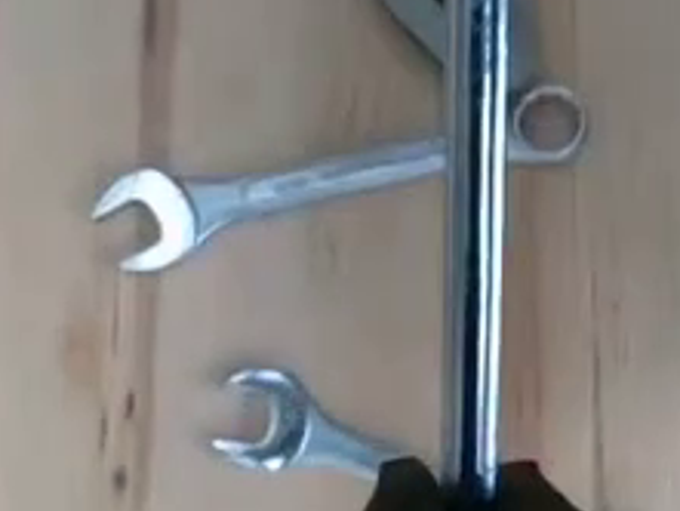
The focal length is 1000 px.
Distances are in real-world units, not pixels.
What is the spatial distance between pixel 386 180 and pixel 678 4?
103mm

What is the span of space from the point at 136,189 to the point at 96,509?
0.299 feet

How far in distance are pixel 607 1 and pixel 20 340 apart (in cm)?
19.7

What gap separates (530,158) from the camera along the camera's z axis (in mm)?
292

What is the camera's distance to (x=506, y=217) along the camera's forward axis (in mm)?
291

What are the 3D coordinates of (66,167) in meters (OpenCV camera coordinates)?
(-0.078, -0.025, 0.292)

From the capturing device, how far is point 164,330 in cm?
28.6

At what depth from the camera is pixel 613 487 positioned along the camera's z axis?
0.926ft

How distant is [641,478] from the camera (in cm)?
28.3

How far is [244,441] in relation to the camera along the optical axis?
282mm

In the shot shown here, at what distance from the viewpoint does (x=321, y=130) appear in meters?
0.294

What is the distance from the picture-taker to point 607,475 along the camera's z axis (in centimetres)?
28.3

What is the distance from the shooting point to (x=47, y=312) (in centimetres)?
28.7

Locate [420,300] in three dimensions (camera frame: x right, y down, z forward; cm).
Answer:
(2.3, 1.3, 28.8)

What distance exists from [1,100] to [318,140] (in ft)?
0.301

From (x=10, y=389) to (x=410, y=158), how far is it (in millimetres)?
132

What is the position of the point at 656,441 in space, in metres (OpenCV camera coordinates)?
(0.092, 0.054, 0.284)
